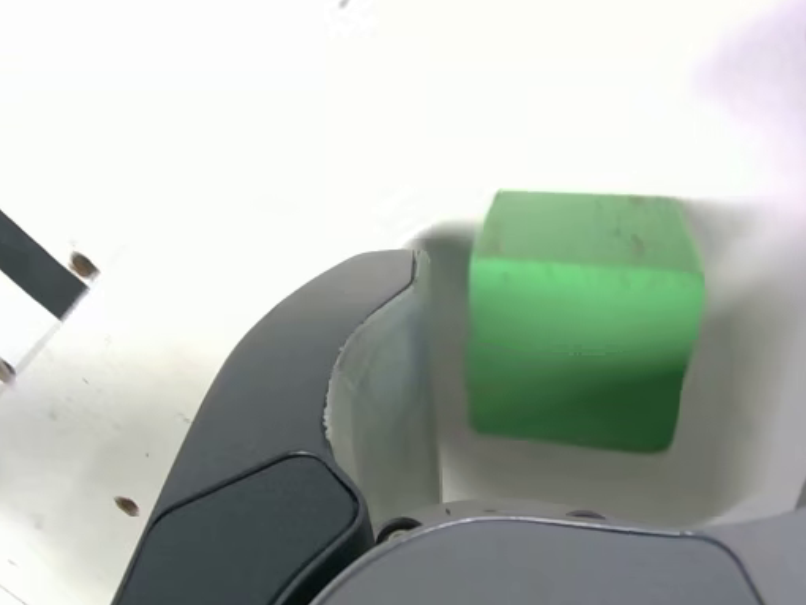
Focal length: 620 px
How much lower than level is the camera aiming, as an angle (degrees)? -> 58°
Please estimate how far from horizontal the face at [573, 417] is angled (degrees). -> 6°
